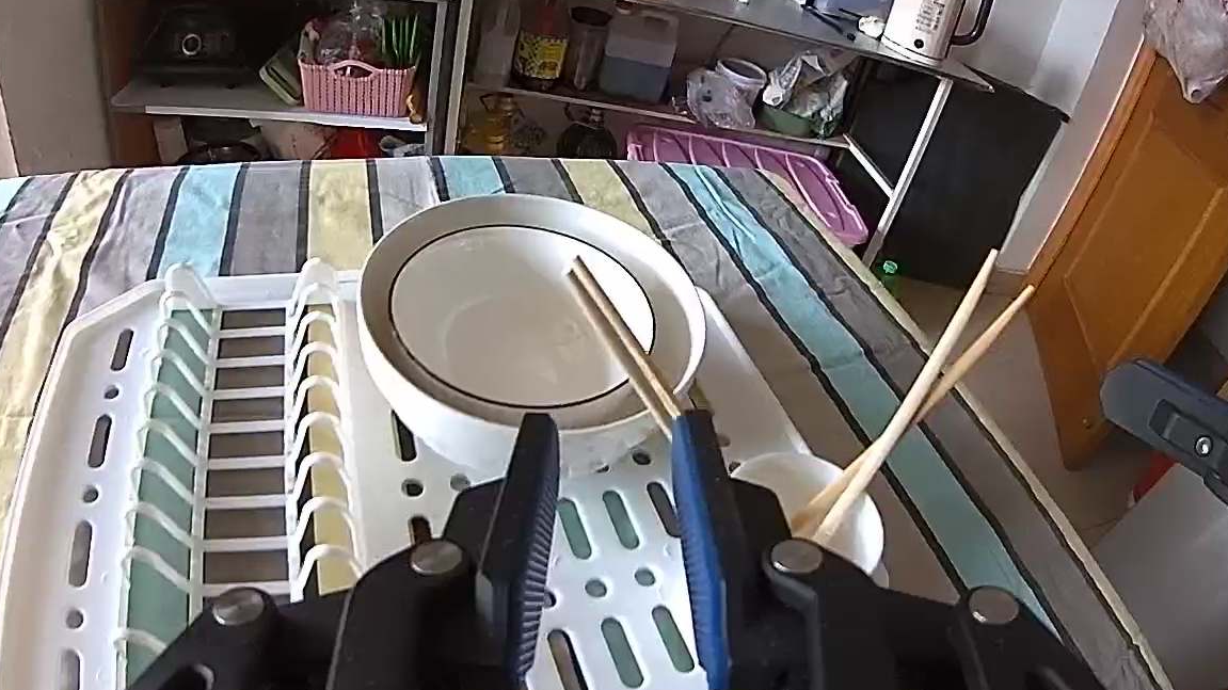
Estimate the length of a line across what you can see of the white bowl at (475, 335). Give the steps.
Physical size ≈ 14.6 cm
Edge pixels: (361, 338), (704, 329)
Size in pixels = √((704 - 361)² + (338 - 329)²) = 343 px
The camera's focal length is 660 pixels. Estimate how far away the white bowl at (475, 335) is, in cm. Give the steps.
Depth = focal length × physical size / size in pixels = 660 × 14.6 / 343 = 28.1 cm
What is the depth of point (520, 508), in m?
0.092
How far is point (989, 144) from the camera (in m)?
1.640
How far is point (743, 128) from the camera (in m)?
1.538
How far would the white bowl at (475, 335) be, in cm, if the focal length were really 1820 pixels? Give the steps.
Depth = focal length × physical size / size in pixels = 1820 × 14.6 / 343 = 77.5 cm
